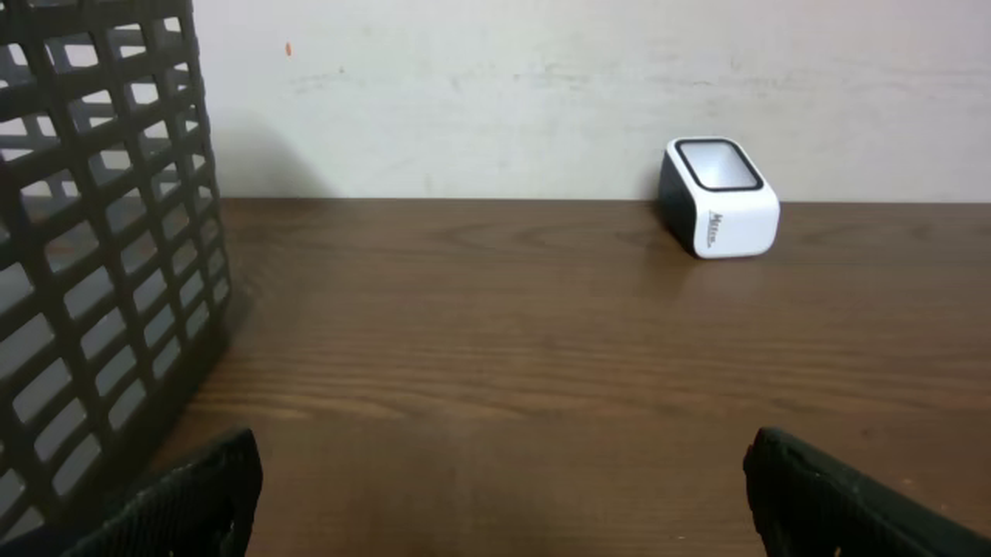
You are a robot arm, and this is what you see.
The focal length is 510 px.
| end effector to the basket near (x=115, y=280) axial | 13.7 centimetres |
| the basket near (x=115, y=280) L/R | left |
